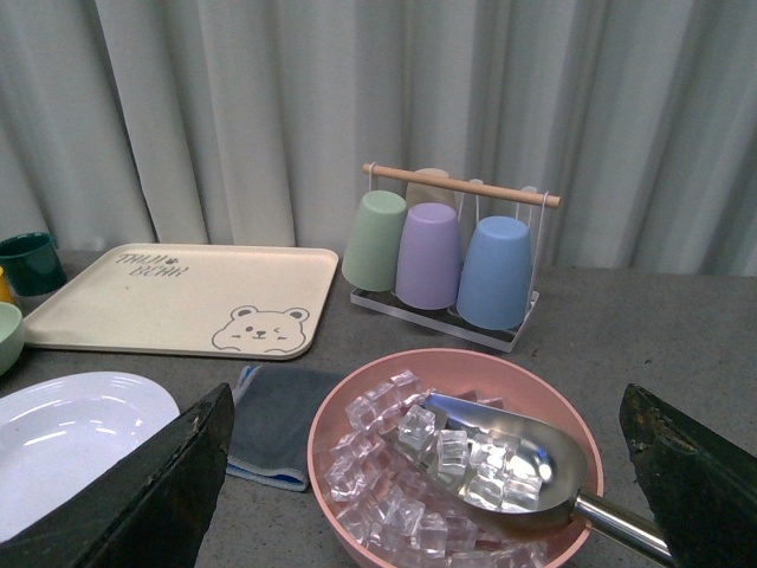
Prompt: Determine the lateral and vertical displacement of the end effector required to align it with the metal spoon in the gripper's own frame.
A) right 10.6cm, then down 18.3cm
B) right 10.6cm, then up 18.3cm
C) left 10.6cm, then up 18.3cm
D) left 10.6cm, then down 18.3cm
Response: A)

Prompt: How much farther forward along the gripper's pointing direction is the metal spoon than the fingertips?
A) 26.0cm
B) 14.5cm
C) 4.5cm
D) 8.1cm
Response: B)

